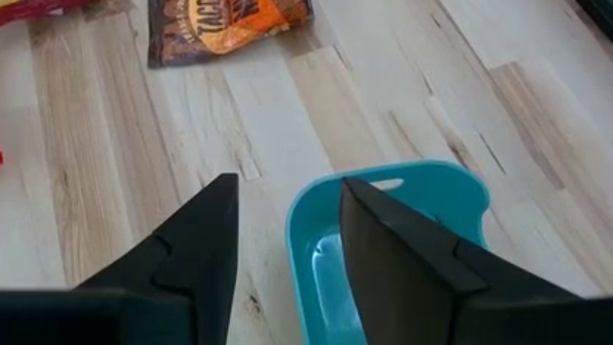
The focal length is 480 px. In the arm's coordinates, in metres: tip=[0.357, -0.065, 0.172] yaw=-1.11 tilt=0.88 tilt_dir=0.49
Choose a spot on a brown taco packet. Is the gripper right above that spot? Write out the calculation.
Brown taco packet: at (214, 14)
Spot straight below the gripper: (277, 307)
Error right in the picture ≈ -0.041 m
Error up in the picture ≈ 0.206 m
Picture right, in the arm's axes = (cos(yaw), sin(yaw)) = (cos(-1.11), sin(-1.11)) = (0.445, -0.896)
Picture up, in the arm's axes = (-sin(yaw), cos(yaw)) = (0.896, 0.445)
Move = error right × picture right + error up × picture up = -0.041 × (0.445, -0.896) + 0.206 × (0.896, 0.445) = (0.166, 0.128) m
Target = tip + move = (0.357, -0.065) + (0.166, 0.128) = (0.523, 0.063) m
Length of the move = √(0.166² + 0.128²) = 0.210 m
Lined up (within 0.02 m)? 0.210 ≥ 0.02, so no
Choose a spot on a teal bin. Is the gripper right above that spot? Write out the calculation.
Teal bin: at (433, 186)
Spot straight below the gripper: (277, 307)
Error right in the picture ≈ 0.085 m
Error up in the picture ≈ 0.055 m
Picture right, in the arm's axes = (cos(yaw), sin(yaw)) = (cos(-1.11), sin(-1.11)) = (0.445, -0.896)
Picture up, in the arm's axes = (-sin(yaw), cos(yaw)) = (0.896, 0.445)
Move = error right × picture right + error up × picture up = 0.085 × (0.445, -0.896) + 0.055 × (0.896, 0.445) = (0.087, -0.052) m
Target = tip + move = (0.357, -0.065) + (0.087, -0.052) = (0.444, -0.117) m
Length of the move = √(0.087² + (-0.052)²) = 0.101 m
Lined up (within 0.02 m)? 0.101 ≥ 0.02, so no
